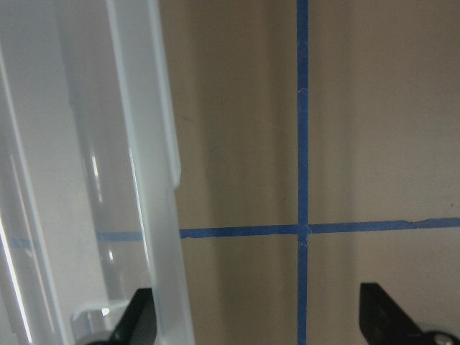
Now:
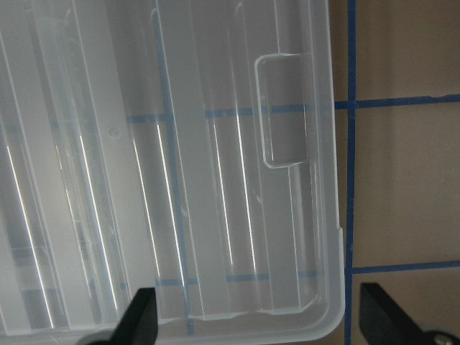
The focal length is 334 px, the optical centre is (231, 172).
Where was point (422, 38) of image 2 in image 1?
[396, 149]
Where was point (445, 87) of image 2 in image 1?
[425, 210]
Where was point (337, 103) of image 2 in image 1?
[283, 227]
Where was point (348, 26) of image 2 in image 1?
[298, 133]
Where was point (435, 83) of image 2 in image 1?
[412, 204]
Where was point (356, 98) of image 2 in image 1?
[309, 222]
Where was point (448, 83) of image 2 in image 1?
[429, 204]
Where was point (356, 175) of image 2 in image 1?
[309, 312]
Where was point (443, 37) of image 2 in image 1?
[424, 149]
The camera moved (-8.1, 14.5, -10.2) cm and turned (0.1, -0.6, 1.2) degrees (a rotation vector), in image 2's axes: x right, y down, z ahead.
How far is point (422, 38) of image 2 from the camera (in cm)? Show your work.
In image 1: (396, 149)
Lens distortion: small
With the camera's turn undone = (396, 149) rotated by (-0.1, 0.6, -1.2) degrees = (400, 146)
Parallax in y = 146 − 38 = 108 px
Pixels from centre = 146 − 172 = -26 px
Depth = (focal length × move down − pixels from centre × move ahead) ÷ parallax = (334 × 14.5 − (-26) × (-10.2)) ÷ 108 = (4843 − 265.2) ÷ 108 = 4577.8 ÷ 108 = 42.4 cm
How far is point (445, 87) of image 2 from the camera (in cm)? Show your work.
In image 1: (425, 210)
Lens distortion: small
With the camera's turn undone = (425, 210) rotated by (-0.1, 0.6, -1.2) degrees = (431, 207)
Parallax in y = 207 − 87 = 120 px
Pixels from centre = 207 − 172 = 35 px
Depth = (focal length × move down − pixels from centre × move ahead) ÷ parallax = (334 × 14.5 − 35 × (-10.2)) ÷ 120 = (4843 − (-357)) ÷ 120 = 5200 ÷ 120 = 43.3 cm
